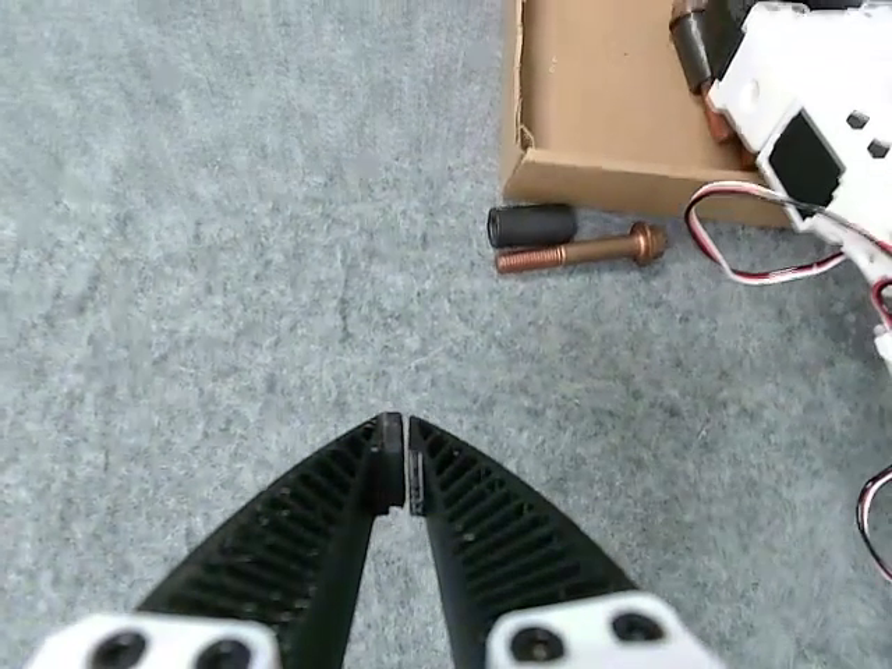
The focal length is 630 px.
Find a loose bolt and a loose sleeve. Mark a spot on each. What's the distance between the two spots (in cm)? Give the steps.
Loose bolt: at (580, 252), depth: about 27.8 cm
Loose sleeve: at (531, 223), depth: about 27.6 cm
Gap in the image plane: about 2.5 cm
Depth gap = 27.8 - 27.6 = 0.2 cm
Distance = sqrt(gap in the image plane^2 + depth gap^2) = sqrt(2.5^2 + 0.2^2) = 2.5 cm
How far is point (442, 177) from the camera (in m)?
0.295
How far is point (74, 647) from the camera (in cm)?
7.2
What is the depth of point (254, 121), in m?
0.299
